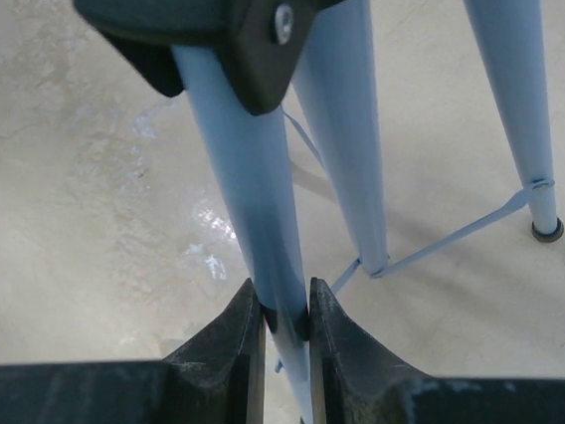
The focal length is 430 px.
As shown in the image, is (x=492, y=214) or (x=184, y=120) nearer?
(x=492, y=214)

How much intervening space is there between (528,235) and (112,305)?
1.138 feet

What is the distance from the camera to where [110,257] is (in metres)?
0.399

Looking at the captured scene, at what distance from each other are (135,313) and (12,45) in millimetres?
349

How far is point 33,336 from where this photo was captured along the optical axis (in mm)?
400

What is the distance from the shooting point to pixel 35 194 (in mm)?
438

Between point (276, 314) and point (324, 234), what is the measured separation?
0.232 metres

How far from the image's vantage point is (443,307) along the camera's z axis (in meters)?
0.314

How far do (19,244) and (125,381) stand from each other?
46.8 cm

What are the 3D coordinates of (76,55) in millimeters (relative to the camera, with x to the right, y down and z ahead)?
(-220, -166, 468)

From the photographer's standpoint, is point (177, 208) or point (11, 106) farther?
point (11, 106)

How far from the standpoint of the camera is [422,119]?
352 millimetres

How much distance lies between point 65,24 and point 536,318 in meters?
0.537

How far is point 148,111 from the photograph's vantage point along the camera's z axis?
16.75 inches

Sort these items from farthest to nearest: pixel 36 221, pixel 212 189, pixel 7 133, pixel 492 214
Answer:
pixel 7 133 > pixel 36 221 > pixel 212 189 > pixel 492 214

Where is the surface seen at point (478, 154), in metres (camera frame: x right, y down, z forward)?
(0.153, -0.044, 0.333)

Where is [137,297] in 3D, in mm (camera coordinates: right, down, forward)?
(-128, 75, 382)

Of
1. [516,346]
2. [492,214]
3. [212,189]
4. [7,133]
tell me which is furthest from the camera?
[7,133]

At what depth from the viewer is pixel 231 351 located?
7.9cm

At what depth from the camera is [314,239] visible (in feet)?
1.155

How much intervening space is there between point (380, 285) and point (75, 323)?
0.275m

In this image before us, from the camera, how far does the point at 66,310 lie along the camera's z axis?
398mm

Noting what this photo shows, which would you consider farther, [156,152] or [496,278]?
[156,152]
